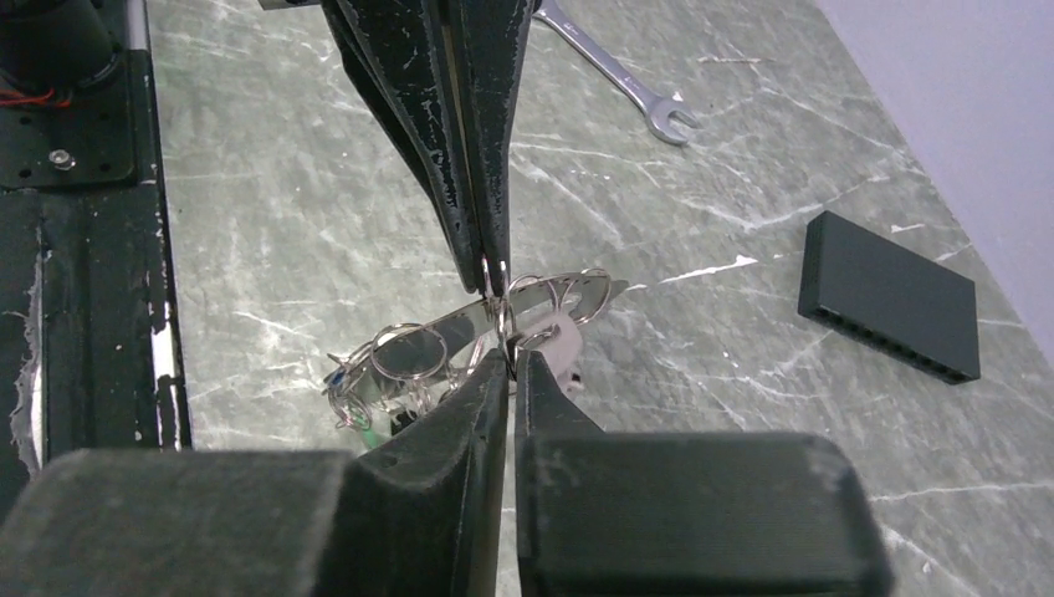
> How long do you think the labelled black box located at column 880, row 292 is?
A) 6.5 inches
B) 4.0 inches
A) 6.5 inches
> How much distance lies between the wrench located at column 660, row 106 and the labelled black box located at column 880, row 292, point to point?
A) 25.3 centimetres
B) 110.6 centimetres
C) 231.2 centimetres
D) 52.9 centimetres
A) 25.3 centimetres
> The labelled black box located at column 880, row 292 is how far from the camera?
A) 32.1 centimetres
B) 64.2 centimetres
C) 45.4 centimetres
C) 45.4 centimetres
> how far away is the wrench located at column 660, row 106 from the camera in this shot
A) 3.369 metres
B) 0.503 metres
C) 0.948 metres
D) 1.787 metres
B) 0.503 metres
